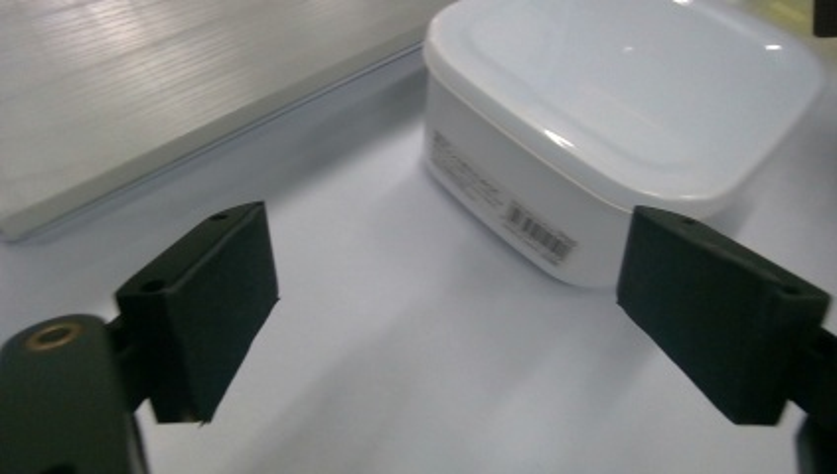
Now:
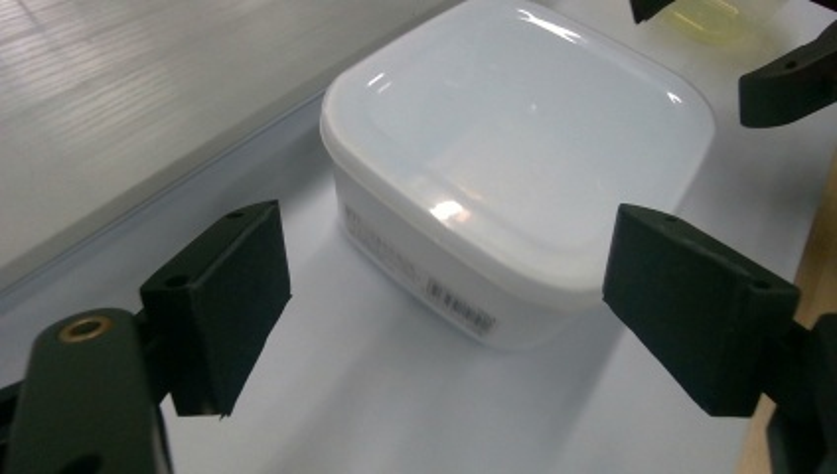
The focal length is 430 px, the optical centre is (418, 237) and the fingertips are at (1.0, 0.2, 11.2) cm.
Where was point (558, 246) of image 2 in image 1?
[652, 161]
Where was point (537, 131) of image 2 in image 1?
[632, 71]
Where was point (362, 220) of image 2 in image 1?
[450, 144]
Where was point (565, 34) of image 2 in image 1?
out of view
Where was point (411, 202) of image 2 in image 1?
[508, 110]
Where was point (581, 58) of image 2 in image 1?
[681, 13]
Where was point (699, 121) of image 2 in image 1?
[802, 70]
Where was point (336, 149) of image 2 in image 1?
[436, 63]
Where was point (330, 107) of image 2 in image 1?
[435, 28]
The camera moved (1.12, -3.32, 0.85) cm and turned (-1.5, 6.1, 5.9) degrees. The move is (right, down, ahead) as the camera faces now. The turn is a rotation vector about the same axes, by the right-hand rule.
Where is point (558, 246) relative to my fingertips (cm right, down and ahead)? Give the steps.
Same point in image 1: (652, 161)
Lens distortion: small
Without the rotation = (652, 161) rotated by (1.5, -6.1, -5.9) degrees = (588, 133)
Disparity in y = 133 - 246 = -113 px
Pixels from centre = 133 - 237 = -104 px
Depth = (focal length * move down - pixels from centre * move ahead) / disparity = (430 * (-3.32) - (-104) * 0.85) / (-113) = (-1427.6 - (-88.4)) / (-113) = -1339.2 / (-113) = 11.9 cm
Right of the camera = (x - centre x) * depth / focal length = (558 - 418) * 11.9 / 430 = 3.9 cm
Down from the camera = (y - centre y) * depth / focal length = (246 - 237) * 11.9 / 430 = 0.2 cm
From the fingertips = (right, down, depth) - fingertips = (3.9, 0.2, 11.9) - (1.0, 0.2, 11.2) = (2.9, 0.0, 0.7) cm
Between the fingers? maybe
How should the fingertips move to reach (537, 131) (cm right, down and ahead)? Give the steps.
Same point in image 1: (632, 71)
Lens distortion: small
Without the rotation = (632, 71) rotated by (1.5, -6.1, -5.9) degrees = (562, 47)
Disparity in y = 47 - 131 = -84 px
Pixels from centre = 47 - 237 = -190 px
Depth = (focal length * move down - pixels from centre * move ahead) / disparity = (430 * (-3.32) - (-190) * 0.85) / (-84) = (-1427.6 - (-161.5)) / (-84) = -1266.1 / (-84) = 15.1 cm
Right of the camera = (x - centre x) * depth / focal length = (537 - 418) * 15.1 / 430 = 4.2 cm
Down from the camera = (y - centre y) * depth / focal length = (131 - 237) * 15.1 / 430 = -3.7 cm
From the fingertips = (right, down, depth) - fingertips = (4.2, -3.7, 15.1) - (1.0, 0.2, 11.2) = (3.2, -3.9, 3.9) cm
Between the fingers? no
